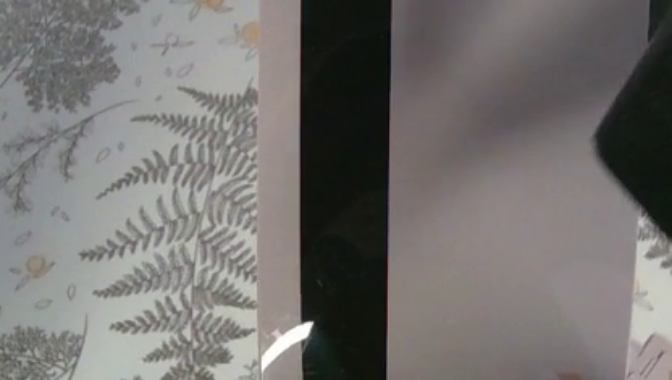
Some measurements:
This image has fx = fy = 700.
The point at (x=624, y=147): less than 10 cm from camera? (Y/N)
Y.

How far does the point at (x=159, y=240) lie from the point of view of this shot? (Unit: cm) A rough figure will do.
34 cm.

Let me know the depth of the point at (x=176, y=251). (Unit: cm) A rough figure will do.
34 cm.

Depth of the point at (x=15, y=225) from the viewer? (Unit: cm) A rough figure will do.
34 cm.

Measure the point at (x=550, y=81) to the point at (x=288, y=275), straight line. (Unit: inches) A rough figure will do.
2 in.

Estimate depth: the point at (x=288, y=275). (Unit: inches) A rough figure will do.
4 in.

